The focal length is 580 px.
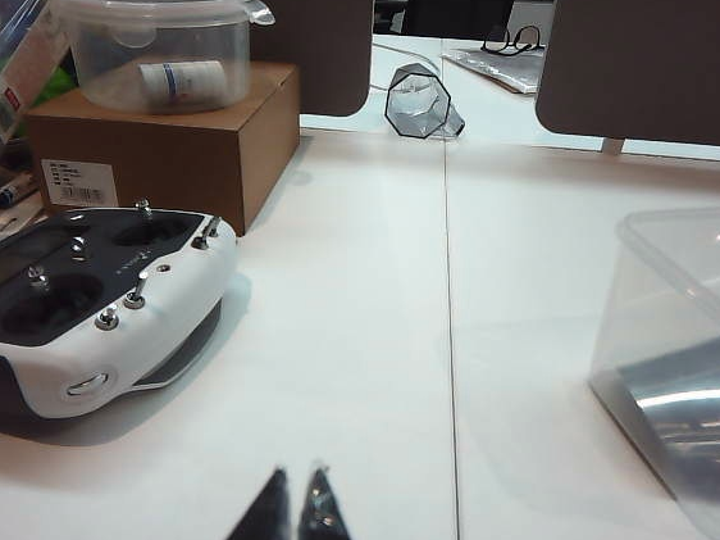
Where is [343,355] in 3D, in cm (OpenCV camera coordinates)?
(-1.0, 5.3, 36.0)

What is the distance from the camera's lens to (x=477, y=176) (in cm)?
62.6

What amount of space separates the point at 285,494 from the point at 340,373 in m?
0.087

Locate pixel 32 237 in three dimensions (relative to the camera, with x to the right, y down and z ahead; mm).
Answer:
(-205, -20, 366)

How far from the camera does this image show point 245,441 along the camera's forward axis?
299 mm

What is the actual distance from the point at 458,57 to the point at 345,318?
84.0cm

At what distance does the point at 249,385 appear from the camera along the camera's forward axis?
0.333 metres

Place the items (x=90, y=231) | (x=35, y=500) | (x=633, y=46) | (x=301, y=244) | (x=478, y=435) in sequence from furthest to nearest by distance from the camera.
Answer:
(x=633, y=46) → (x=301, y=244) → (x=90, y=231) → (x=478, y=435) → (x=35, y=500)

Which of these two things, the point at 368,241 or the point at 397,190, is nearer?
the point at 368,241

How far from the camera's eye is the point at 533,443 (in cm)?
30.8

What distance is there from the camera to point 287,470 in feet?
0.936

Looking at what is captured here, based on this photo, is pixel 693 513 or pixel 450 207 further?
pixel 450 207

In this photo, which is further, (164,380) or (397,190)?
(397,190)

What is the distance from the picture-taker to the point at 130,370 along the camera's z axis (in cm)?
28.4

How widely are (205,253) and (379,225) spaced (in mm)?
203

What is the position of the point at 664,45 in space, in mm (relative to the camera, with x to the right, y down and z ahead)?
(327, -241, 625)

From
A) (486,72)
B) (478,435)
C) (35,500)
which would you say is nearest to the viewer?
(35,500)

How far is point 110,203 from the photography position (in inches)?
18.94

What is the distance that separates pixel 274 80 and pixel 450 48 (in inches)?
27.48

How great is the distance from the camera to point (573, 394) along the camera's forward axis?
0.343 metres

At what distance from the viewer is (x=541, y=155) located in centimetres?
69.3

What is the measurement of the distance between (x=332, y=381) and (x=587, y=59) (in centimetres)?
50.3
